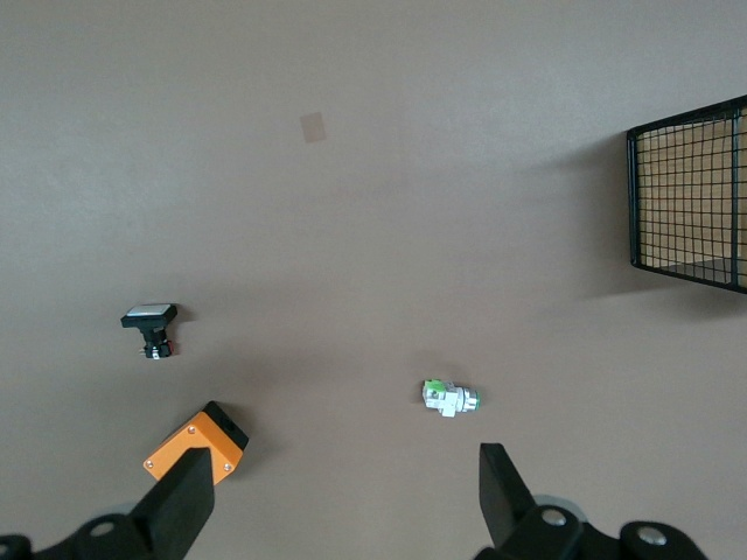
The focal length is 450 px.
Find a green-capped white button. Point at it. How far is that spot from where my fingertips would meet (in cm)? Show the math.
Where the fingertips would meet: at (348, 456), depth: about 16.4 cm
Green-capped white button: at (449, 398), depth: about 51.6 cm
Forward = object depth - fingertip depth = 51.6 - 16.4 = 35.2 cm
Right of the fingertips: about 9.3 cm
Down from the fingertips: about 6.7 cm
Straight-line distance = sqrt(forward^2 + right^2 + down^2) = sqrt(35.2^2 + 9.3^2 + 6.7^2) = 37.0 cm
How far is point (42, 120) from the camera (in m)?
0.484
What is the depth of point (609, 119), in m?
0.493
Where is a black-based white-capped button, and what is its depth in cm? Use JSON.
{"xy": [149, 321], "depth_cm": 49.2}
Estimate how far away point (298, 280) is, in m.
0.521
